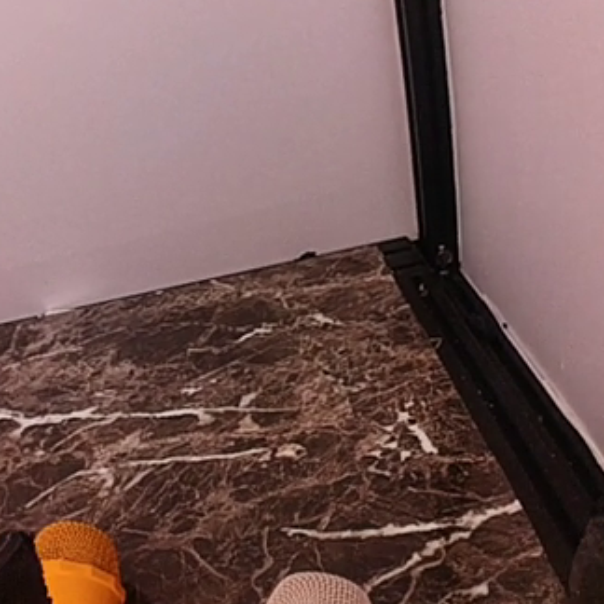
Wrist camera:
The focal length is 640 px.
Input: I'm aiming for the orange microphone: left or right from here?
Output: left
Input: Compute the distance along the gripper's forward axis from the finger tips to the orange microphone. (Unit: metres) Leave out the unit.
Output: 0.096
